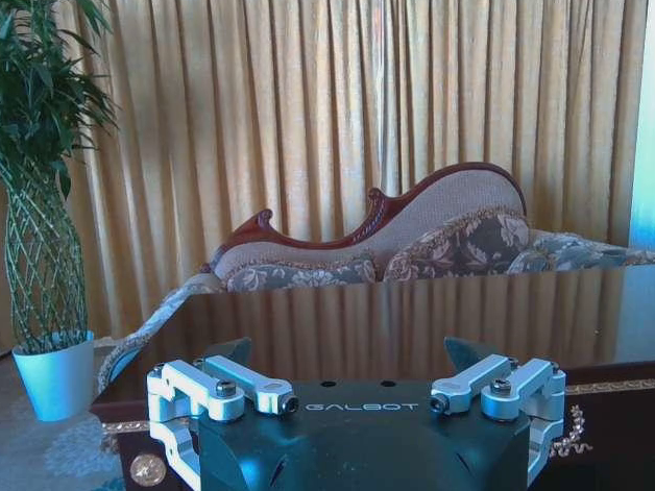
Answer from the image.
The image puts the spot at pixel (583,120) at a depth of 2.70 meters.
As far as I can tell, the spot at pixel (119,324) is 2.62 meters from the camera.
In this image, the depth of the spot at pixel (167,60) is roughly 2.40 meters.
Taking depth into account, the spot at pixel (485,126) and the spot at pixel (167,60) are 2.00 meters apart.
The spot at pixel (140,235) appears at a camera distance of 2.53 meters.
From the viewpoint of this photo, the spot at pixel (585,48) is 2.63 meters away.
